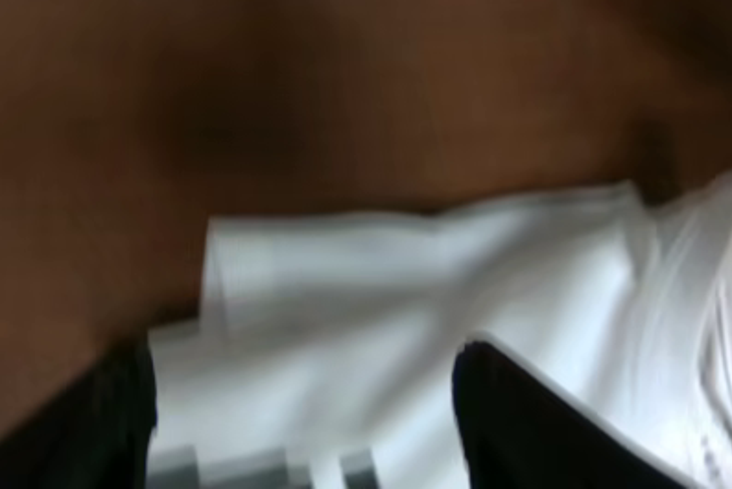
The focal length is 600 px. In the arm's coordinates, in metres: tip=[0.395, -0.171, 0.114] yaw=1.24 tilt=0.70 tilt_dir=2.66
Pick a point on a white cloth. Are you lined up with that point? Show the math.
White cloth: pixel (353, 298)
Spot straight below the gripper: (262, 331)
Offset right in the picture ≈ 0.033 m
Offset up in the picture ≈ 0.011 m
Picture right, in the arm's axes = (cos(yaw), sin(yaw)) = (cos(1.24), sin(1.24)) = (0.325, 0.946)
Picture up, in the arm's axes = (-sin(yaw), cos(yaw)) = (-0.946, 0.325)
Move = offset right × picture right + offset up × picture up = 0.033 × (0.325, 0.946) + 0.011 × (-0.946, 0.325) = (0.000, 0.035) m
New position = tip + move = (0.395, -0.171) + (0.000, 0.035) = (0.395, -0.136) m
Length of the move = √(0.000² + 0.035²) = 0.035 m
Lined up (within 0.02 m)? 0.035 ≥ 0.02, so no
